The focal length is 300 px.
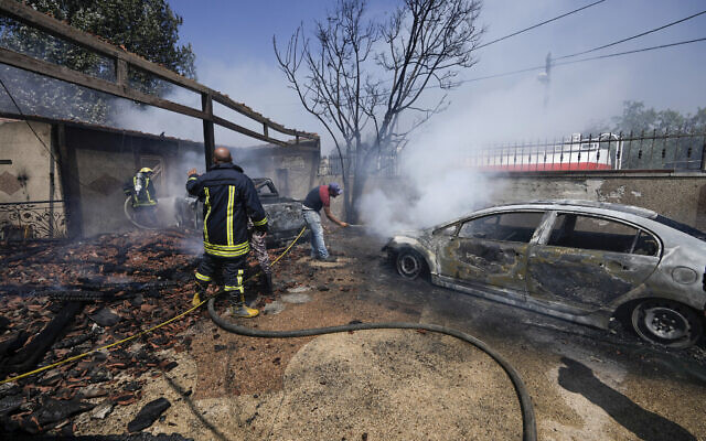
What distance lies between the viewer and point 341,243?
336 inches

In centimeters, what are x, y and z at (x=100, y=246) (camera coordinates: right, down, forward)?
(-639, 66, 754)

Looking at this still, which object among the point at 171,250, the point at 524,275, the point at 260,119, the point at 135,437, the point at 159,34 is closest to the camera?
the point at 135,437

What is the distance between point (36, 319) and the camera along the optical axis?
11.9 ft

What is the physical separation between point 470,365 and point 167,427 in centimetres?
263

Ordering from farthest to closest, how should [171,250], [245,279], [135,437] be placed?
[171,250] → [245,279] → [135,437]

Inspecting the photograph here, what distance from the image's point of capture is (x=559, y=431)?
2.16 metres

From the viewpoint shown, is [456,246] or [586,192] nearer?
[456,246]

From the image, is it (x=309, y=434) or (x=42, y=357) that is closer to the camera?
(x=309, y=434)

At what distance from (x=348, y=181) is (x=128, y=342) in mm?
9753

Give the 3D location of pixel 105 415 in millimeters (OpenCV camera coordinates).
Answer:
(-1926, 1515, 2311)

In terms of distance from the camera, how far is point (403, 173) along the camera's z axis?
11336mm

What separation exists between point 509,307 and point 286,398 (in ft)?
10.5

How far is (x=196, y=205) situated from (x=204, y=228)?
4135 millimetres

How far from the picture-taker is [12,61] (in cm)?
356

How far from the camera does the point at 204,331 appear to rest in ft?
11.8

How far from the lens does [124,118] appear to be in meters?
17.7

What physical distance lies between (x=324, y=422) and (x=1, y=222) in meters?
11.8

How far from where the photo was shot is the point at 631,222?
3.21 metres

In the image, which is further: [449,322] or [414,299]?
[414,299]

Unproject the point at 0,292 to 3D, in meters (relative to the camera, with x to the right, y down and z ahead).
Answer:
(-5.18, 1.06, 4.37)

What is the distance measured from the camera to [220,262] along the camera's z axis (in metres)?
3.85

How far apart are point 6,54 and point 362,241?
7.16 meters
